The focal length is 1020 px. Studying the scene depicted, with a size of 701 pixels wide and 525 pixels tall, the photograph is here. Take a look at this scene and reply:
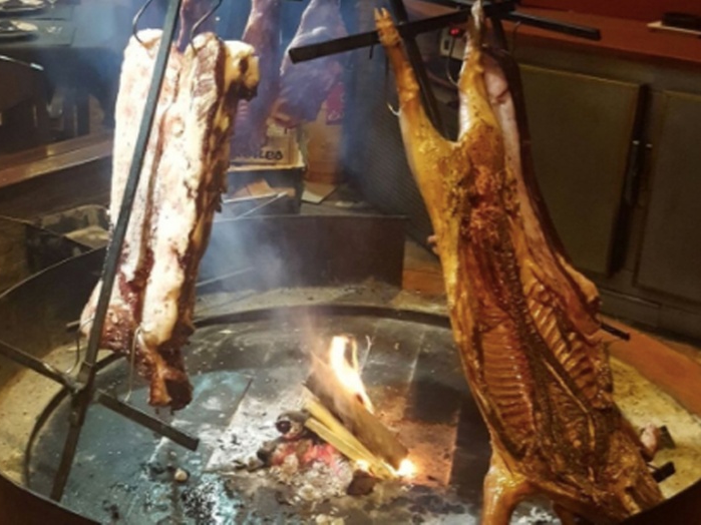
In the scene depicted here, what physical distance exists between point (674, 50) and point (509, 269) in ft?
7.71

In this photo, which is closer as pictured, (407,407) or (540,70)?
(407,407)

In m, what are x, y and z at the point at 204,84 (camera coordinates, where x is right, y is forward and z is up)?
(-0.35, 2.42, 0.42)

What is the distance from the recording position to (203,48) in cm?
247

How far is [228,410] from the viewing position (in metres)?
3.18

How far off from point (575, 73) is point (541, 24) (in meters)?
2.00

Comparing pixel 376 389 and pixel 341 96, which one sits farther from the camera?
pixel 341 96

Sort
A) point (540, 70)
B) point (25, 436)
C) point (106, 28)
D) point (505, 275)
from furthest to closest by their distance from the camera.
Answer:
point (106, 28) > point (540, 70) > point (25, 436) > point (505, 275)

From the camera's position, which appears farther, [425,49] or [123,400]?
[425,49]

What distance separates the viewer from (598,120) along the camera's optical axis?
4.49 metres

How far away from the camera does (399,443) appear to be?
2.93m

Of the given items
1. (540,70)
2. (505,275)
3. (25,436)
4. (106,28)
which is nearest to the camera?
(505,275)

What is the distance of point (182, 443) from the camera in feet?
8.00

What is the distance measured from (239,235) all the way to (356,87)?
2.40m

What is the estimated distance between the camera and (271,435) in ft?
9.98

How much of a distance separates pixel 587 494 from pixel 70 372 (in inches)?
73.1

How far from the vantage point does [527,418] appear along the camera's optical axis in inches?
93.0

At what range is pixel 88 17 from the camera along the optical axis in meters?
6.13

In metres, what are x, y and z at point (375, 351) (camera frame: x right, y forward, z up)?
(0.09, 3.61, -0.31)

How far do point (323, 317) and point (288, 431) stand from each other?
2.81ft

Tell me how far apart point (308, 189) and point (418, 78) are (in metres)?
3.88

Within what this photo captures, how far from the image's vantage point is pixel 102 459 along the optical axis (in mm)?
2904

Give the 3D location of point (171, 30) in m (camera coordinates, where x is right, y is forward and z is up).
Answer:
(-0.40, 2.31, 0.53)
